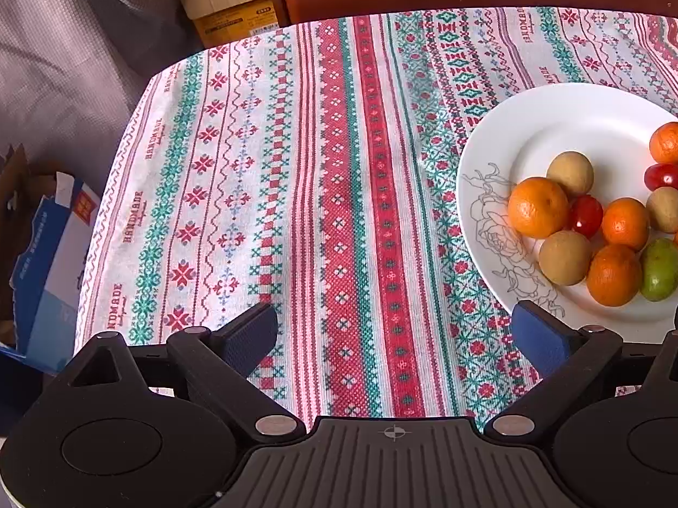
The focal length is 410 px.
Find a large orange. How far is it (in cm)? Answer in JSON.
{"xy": [538, 208], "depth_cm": 19.6}
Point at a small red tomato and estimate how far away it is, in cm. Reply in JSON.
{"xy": [586, 213], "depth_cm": 20.2}
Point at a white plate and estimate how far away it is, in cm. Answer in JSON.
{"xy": [601, 122], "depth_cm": 25.7}
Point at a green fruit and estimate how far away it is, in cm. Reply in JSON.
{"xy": [661, 260], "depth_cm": 17.5}
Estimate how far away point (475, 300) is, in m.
0.201
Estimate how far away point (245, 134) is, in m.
0.276
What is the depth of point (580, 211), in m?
0.203
